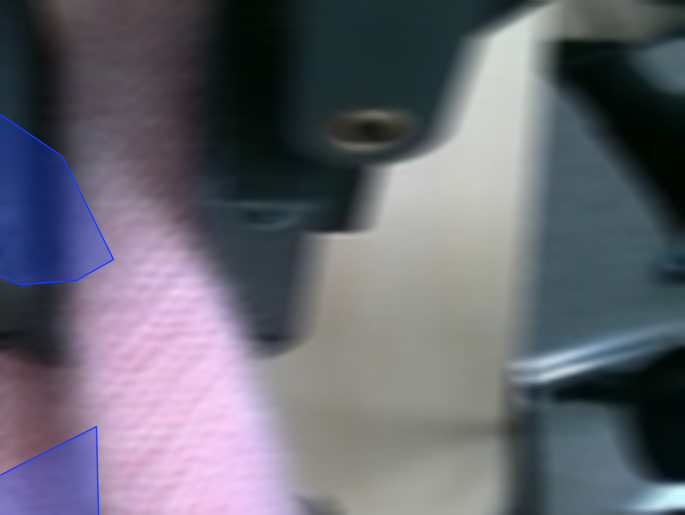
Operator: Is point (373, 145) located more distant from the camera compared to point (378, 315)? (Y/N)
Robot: N
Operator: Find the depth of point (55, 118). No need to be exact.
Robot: about 89 mm
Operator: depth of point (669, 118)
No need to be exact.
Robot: about 623 mm
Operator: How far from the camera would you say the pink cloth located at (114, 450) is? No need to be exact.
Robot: about 87 mm
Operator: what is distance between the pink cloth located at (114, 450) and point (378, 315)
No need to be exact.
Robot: about 310 mm
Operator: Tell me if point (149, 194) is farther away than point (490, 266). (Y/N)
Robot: N
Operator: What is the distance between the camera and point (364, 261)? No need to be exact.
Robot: about 379 mm
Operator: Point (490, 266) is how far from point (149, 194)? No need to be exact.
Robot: about 328 mm
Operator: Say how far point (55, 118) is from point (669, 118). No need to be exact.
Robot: about 583 mm
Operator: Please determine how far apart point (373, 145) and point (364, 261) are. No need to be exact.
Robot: about 307 mm
